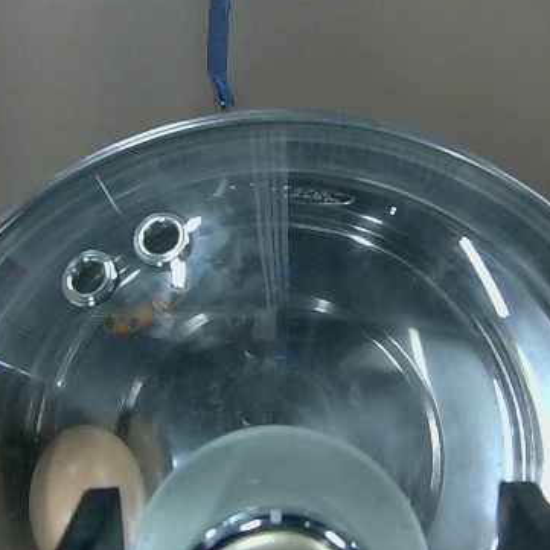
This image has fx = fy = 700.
Q: how far is the hand from the egg at (x=86, y=457) at the finger tips
I need it in mm.
A: 123 mm
